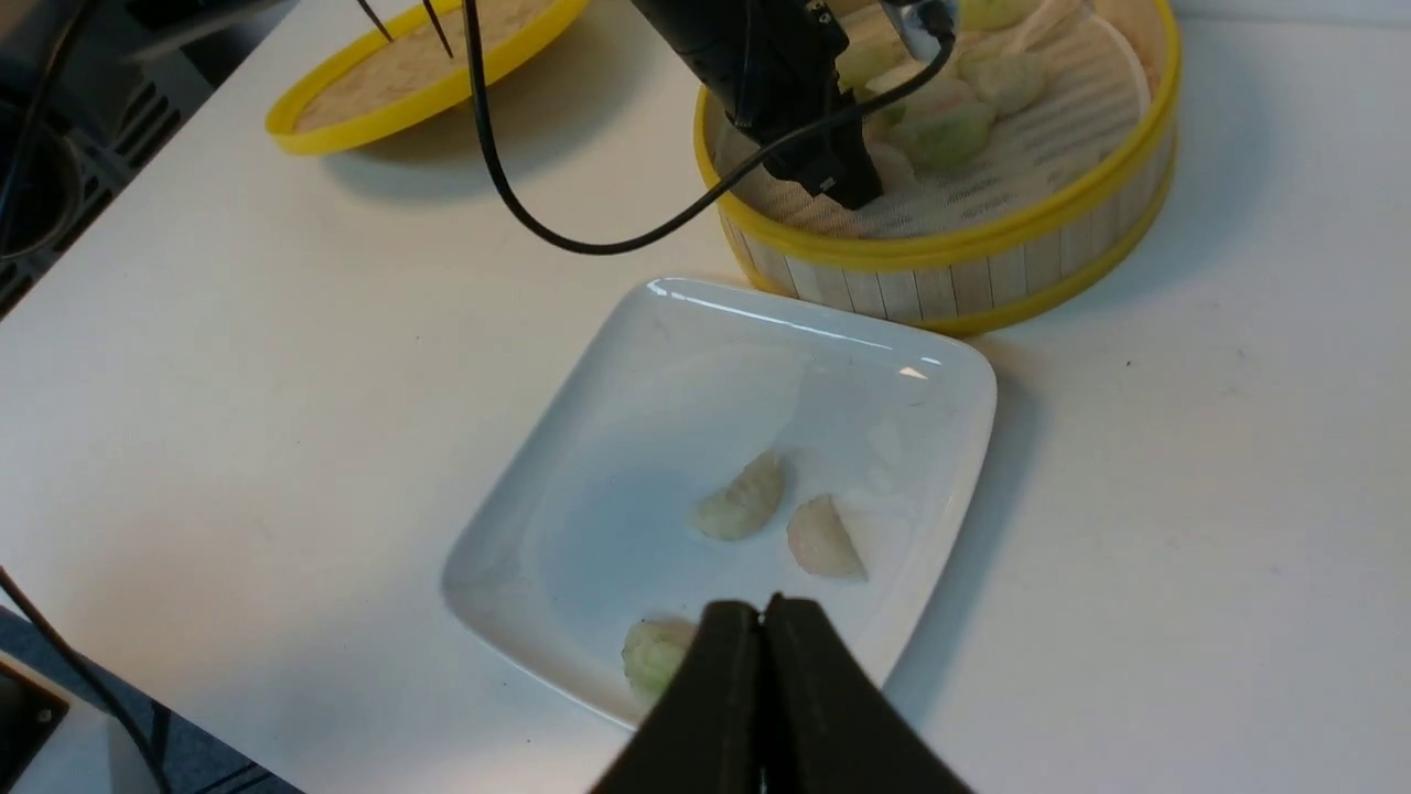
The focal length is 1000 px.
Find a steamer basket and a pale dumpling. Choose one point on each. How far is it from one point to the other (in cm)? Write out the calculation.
Steamer basket: at (962, 282), depth ≈ 49.7 cm
Pale dumpling: at (732, 514), depth ≈ 49.1 cm
Gap across the image ≈ 16.2 cm
Depth gap = 49.7 - 49.1 = 0.6 cm
Total distance = √(gap across the image² + depth gap²) = √(16.2² + 0.6²) = 16.2 cm
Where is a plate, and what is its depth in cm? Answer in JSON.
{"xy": [722, 373], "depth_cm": 55.5}
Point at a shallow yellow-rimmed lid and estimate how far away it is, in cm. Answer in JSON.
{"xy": [340, 136], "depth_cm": 66.1}
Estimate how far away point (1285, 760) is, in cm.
38.4
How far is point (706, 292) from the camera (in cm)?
57.3
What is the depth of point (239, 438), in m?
0.65
